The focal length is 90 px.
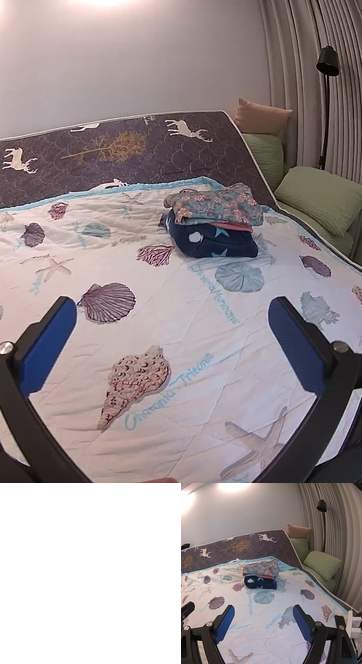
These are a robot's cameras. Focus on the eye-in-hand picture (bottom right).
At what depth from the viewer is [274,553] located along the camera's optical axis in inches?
44.07

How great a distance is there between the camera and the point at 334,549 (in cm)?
88.6

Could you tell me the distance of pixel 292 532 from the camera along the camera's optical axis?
4.101 feet

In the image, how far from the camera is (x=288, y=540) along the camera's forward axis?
4.049 ft

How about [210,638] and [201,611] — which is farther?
[201,611]

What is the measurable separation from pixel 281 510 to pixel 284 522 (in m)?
0.238

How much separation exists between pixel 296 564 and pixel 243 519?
1.062 m

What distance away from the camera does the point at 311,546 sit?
53.32 inches

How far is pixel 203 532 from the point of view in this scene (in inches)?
41.93

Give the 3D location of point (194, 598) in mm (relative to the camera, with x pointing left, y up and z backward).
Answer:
(557, -171, -441)

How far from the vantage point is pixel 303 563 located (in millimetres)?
1281

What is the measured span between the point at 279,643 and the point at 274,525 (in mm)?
1509

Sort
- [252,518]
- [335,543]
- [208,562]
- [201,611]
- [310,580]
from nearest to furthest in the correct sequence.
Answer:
[201,611] → [310,580] → [335,543] → [208,562] → [252,518]

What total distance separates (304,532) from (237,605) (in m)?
1.371

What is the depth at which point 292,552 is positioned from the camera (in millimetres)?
1150

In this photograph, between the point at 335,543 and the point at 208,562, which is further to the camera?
the point at 208,562

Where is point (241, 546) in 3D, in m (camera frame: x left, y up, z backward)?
(0.404, 0.377, -1.137)

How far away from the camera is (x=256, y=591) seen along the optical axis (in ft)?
1.651

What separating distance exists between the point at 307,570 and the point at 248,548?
2.630 feet

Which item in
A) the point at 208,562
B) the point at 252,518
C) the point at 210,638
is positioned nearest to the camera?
the point at 210,638

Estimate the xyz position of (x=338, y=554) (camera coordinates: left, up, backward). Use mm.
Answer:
(-824, 253, -854)

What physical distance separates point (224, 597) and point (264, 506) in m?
1.471

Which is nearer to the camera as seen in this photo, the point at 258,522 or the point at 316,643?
the point at 316,643
